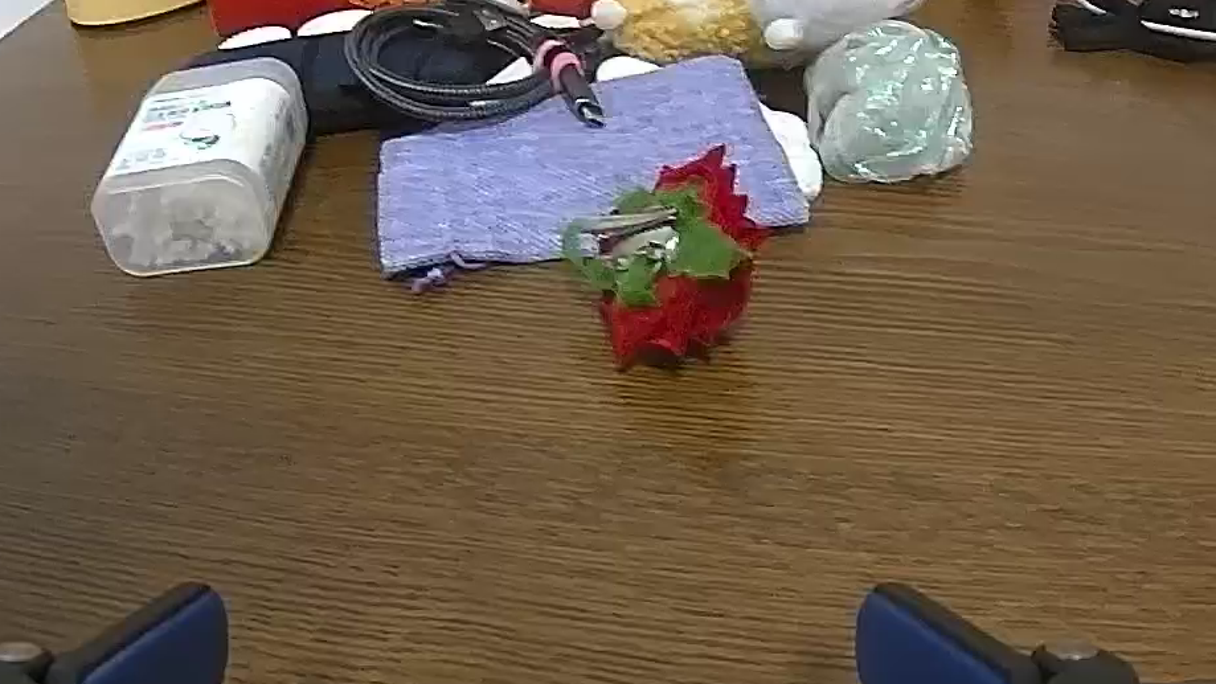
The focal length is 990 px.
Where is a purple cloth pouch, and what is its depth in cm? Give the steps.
Position in the image: (551, 181)
Opposite edges: (376, 194), (779, 138)
Apparent span = √((779 - 376)² + (194 - 138)²) = 407 px
True span ≈ 14.2 cm
Depth = focal length × true span / apparent span = 990 × 14.2 / 407 = 34.5 cm
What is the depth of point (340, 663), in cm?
21.3
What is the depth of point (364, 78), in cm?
35.9
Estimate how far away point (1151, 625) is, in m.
0.196
